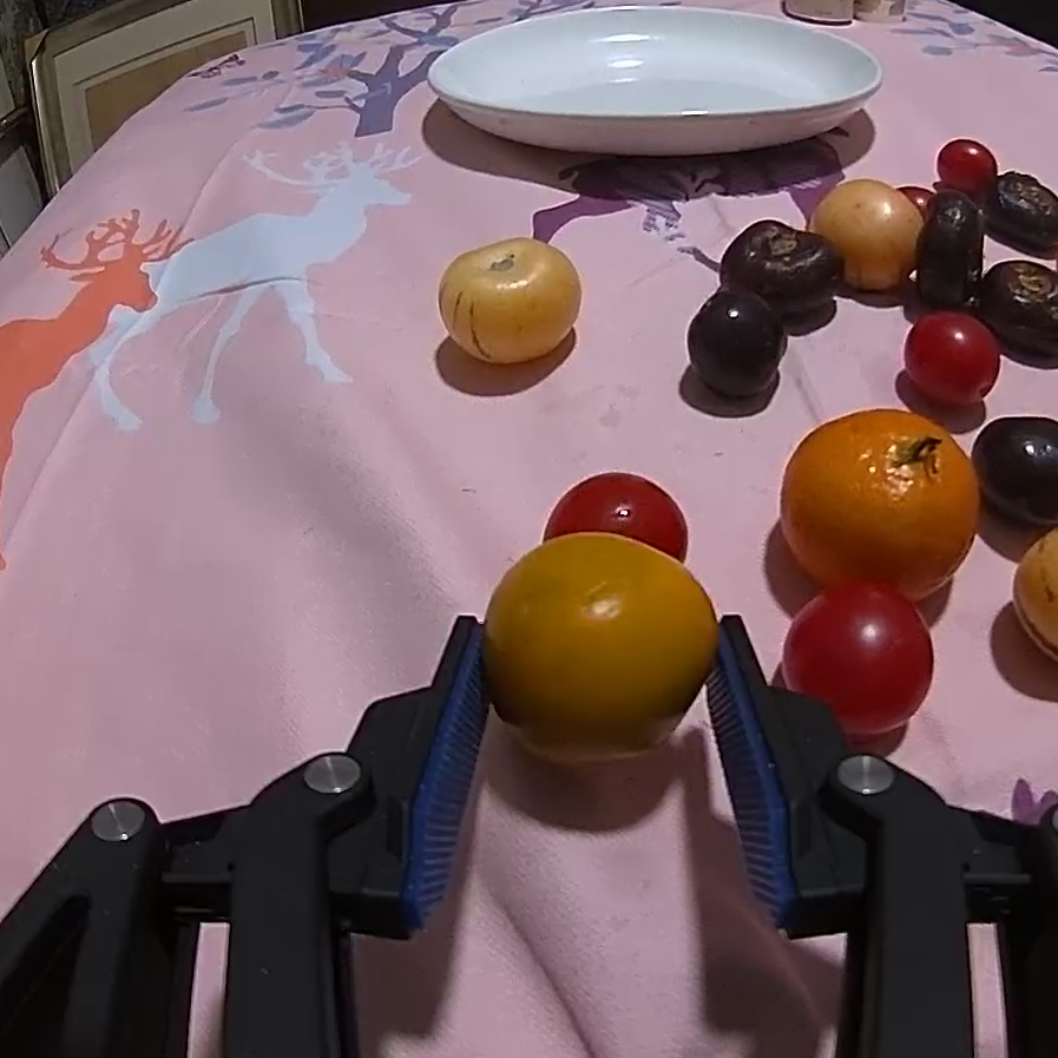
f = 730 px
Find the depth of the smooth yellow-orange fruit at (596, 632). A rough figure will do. The camera is 10 cm from the smooth yellow-orange fruit at (596, 632).
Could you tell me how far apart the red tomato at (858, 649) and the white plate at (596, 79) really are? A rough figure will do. Just about 40 cm.
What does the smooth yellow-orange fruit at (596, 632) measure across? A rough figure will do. My estimate is 4 cm.
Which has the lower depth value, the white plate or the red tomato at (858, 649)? Looks like the red tomato.
